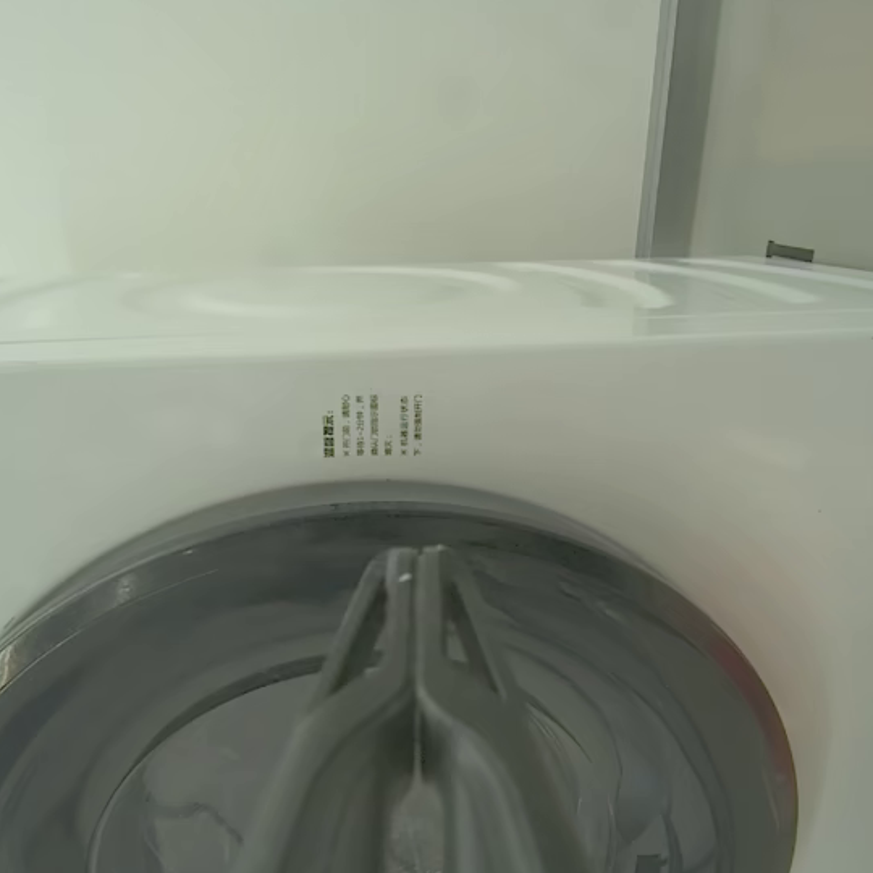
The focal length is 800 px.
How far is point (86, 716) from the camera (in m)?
0.40
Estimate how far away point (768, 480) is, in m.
0.42
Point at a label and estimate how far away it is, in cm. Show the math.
Location: (375, 421)
Edges: (320, 424), (424, 424)
Apparent size = 424 - 320 = 104 px
Real size ~ 4.9 cm
Distance = focal length * real size / apparent size = 800 * 4.9 / 104 = 37.7 cm
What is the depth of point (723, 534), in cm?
43.0
